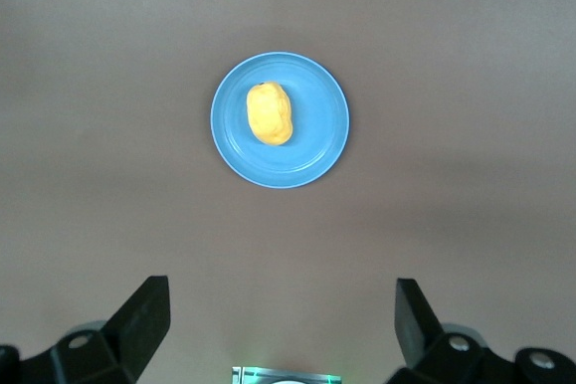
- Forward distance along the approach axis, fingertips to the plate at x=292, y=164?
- 16.5in along the approach axis.
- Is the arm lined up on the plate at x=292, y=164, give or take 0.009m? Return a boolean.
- False
